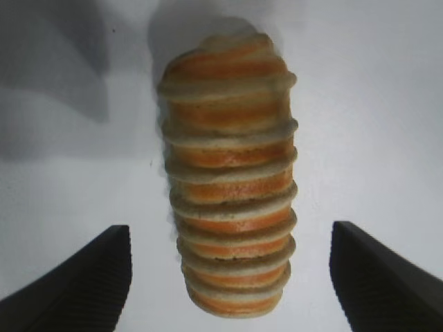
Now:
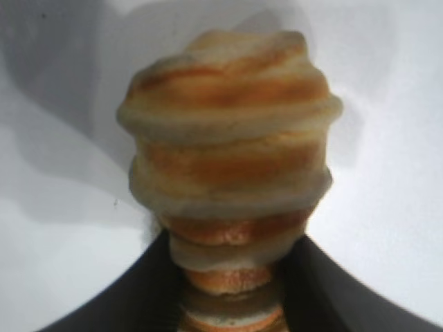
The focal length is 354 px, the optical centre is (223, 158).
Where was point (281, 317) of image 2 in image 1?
moved
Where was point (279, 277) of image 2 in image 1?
on the gripper
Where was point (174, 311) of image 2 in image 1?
on the gripper
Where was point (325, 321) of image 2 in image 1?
on the gripper
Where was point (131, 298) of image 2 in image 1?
on the gripper
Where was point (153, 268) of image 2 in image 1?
on the gripper
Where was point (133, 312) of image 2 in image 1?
on the gripper
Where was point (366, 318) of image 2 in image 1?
on the gripper
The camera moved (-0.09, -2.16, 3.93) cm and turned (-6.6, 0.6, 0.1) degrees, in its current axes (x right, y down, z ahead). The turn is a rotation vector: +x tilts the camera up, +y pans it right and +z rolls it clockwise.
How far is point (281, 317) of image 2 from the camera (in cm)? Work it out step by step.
Match in image 1: it moved, so can't triangulate
Depth by eye ≈ 10.1 cm
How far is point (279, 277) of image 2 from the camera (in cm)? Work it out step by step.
Match in image 1: it moves with the camera, so can't triangulate
Depth by eye ≈ 9.8 cm
